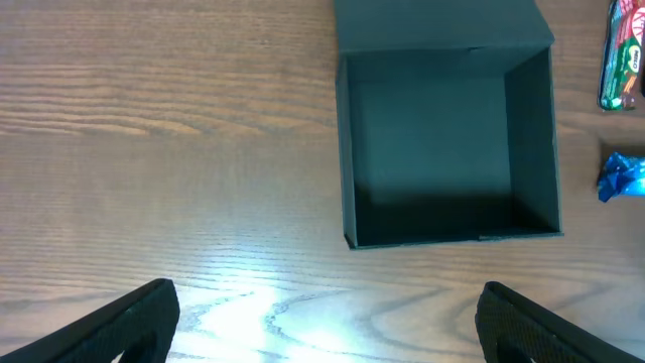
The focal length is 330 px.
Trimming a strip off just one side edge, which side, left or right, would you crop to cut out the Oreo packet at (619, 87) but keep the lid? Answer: Right.
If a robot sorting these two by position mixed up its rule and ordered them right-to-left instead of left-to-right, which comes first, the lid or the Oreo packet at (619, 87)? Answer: The Oreo packet.
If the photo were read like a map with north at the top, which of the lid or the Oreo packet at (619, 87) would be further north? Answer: The lid.
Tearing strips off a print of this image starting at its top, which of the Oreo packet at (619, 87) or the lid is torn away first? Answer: The lid.
